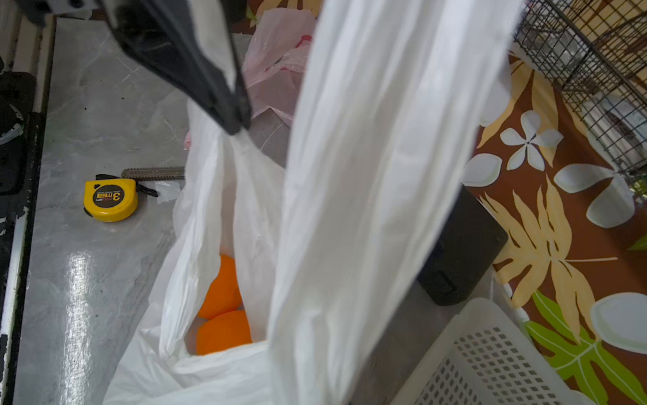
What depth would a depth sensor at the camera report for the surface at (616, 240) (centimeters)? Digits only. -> 40.7
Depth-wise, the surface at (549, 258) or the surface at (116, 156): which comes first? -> surface at (116, 156)
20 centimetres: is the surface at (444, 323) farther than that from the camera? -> yes
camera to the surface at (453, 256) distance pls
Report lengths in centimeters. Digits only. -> 44.1
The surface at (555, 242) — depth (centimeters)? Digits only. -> 47.3
